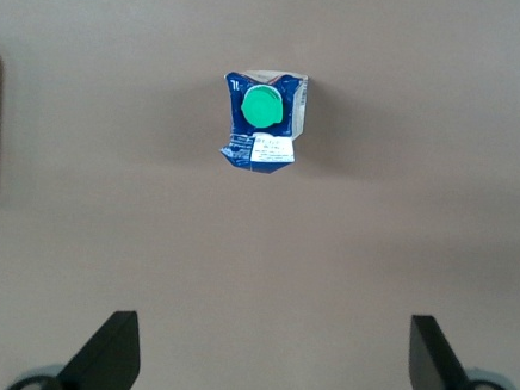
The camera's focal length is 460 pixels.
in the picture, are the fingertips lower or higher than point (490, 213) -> The fingertips are lower in the picture.
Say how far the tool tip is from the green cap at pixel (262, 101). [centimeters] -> The gap is 23.2 centimeters.
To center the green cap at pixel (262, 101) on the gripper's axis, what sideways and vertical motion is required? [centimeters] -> Shift 2.4 centimeters left and 8.0 centimeters up.
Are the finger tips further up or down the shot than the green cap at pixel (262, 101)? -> The finger tips are further down in the shot.
